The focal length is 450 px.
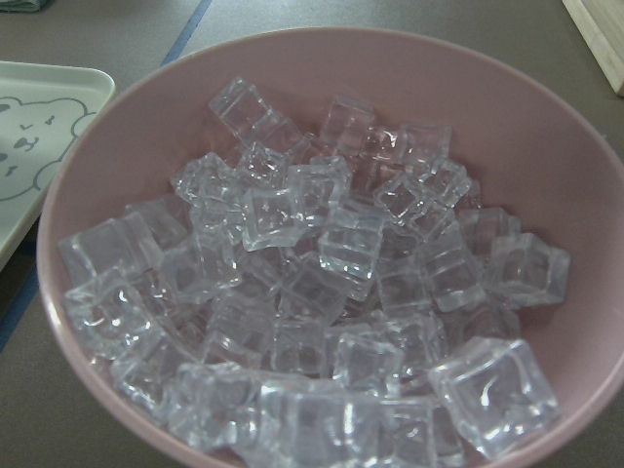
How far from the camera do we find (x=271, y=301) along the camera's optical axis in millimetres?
191

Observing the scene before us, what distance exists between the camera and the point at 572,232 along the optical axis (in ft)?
0.590

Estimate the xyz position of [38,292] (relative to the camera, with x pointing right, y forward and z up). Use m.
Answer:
(-0.145, 0.240, -0.029)

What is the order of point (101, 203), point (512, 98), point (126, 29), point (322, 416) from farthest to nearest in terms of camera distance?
point (126, 29), point (512, 98), point (101, 203), point (322, 416)

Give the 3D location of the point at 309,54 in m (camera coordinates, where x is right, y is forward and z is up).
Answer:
(-0.001, 0.225, 0.091)

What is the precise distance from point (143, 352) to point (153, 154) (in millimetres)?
103

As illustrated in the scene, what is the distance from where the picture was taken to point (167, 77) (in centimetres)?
20.0

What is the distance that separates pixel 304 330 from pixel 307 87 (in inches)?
5.06

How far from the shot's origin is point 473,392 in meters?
0.125

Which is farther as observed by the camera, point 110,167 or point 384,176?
point 384,176

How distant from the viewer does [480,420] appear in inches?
4.83

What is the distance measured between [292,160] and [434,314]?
0.100 m

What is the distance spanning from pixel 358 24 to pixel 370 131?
0.221 m

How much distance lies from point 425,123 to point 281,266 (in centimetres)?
10.4

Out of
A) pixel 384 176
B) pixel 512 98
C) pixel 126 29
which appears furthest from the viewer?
pixel 126 29

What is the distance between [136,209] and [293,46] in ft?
0.367

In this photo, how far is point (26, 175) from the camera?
0.290 metres

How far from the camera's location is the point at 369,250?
7.73 inches

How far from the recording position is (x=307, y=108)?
0.239m

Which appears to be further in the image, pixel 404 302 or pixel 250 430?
pixel 404 302

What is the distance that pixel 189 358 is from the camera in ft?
0.435

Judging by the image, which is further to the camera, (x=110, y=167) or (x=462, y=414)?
(x=110, y=167)

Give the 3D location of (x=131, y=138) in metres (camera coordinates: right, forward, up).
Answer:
(-0.076, 0.191, 0.041)
